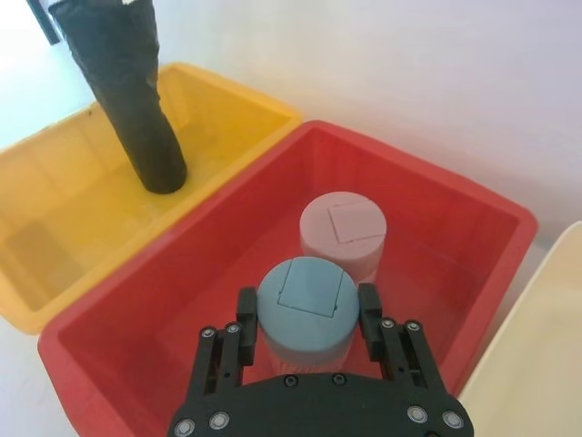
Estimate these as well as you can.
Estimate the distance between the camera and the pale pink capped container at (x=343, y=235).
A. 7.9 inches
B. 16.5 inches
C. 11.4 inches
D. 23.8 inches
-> A
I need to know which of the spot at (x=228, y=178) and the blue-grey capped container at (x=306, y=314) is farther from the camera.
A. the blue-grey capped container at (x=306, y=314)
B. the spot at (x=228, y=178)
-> B
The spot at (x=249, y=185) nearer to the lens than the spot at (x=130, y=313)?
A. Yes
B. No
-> B
